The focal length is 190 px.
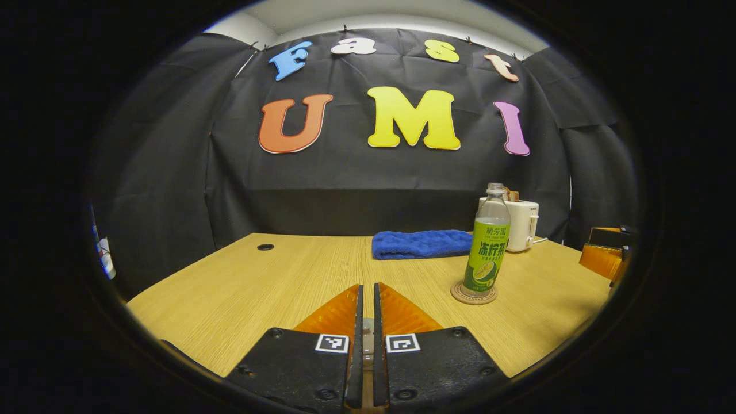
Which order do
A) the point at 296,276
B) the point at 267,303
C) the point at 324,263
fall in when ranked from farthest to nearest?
the point at 324,263 → the point at 296,276 → the point at 267,303

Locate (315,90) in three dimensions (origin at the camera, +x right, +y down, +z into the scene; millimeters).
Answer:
(-207, -549, 563)

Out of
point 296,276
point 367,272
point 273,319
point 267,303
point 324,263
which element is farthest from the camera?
point 324,263

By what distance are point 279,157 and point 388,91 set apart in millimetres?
493

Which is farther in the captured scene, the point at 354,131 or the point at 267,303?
the point at 354,131

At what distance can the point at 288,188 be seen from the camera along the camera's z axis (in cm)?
58.8

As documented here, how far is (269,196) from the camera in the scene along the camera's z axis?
59.4 cm

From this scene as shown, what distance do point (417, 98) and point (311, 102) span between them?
40.1 cm

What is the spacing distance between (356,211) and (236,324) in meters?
0.501

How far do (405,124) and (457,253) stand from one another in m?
0.497

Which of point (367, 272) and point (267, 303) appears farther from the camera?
point (367, 272)

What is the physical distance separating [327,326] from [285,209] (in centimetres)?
59.2

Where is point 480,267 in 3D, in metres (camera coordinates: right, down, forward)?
(0.169, 0.095, 0.223)

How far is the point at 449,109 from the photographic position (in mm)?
544

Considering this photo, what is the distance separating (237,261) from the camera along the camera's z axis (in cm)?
35.6

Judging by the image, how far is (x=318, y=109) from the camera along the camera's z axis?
1.868 ft

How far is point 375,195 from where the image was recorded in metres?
0.586

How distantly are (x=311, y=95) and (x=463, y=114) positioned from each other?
0.599 meters

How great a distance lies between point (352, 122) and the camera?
0.569m

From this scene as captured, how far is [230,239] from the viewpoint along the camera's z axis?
0.623m

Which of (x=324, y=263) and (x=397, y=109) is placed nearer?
(x=324, y=263)

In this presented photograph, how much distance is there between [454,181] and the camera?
571mm

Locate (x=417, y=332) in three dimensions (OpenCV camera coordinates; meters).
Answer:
(0.024, 0.065, 0.067)
